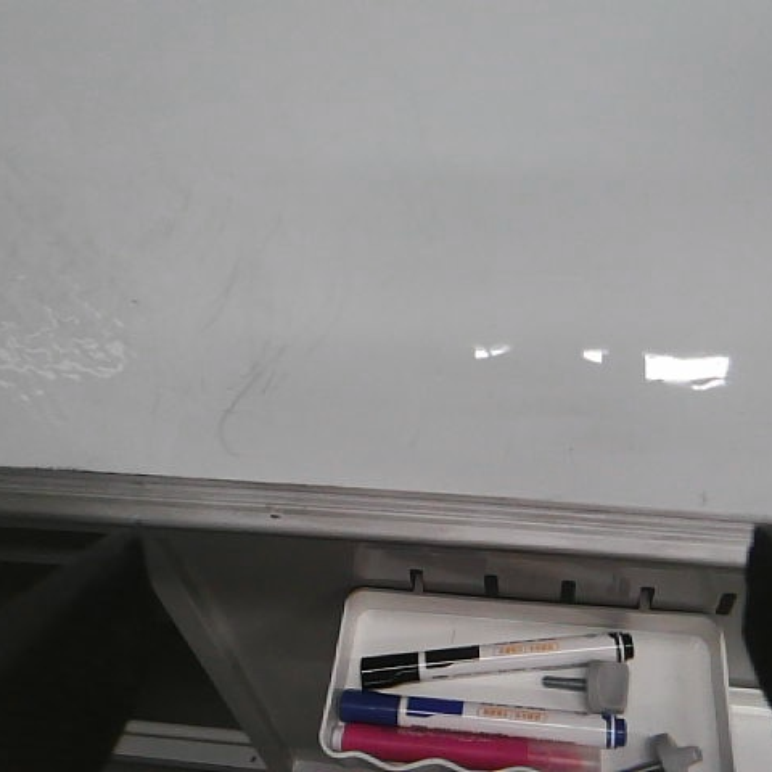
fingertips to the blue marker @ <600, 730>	30.8 cm
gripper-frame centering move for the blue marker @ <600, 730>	7.4 cm right and 22.6 cm down
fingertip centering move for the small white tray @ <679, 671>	11.8 cm right and 21.3 cm down
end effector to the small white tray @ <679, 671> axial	22.1 cm
